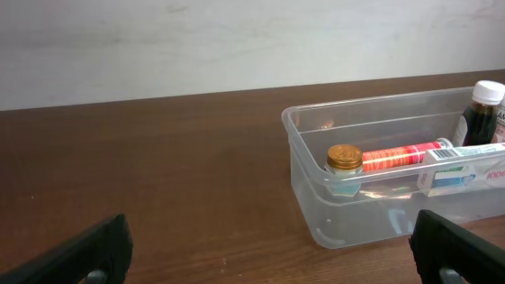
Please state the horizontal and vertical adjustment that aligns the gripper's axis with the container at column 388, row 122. Right 5.6 in / down 3.4 in.
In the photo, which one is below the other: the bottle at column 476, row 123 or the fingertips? The fingertips.
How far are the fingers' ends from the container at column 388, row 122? 12.1 in.
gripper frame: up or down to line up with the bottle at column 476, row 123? Down.
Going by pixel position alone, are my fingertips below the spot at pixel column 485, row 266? No.
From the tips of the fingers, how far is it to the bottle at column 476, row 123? 14.3 in.
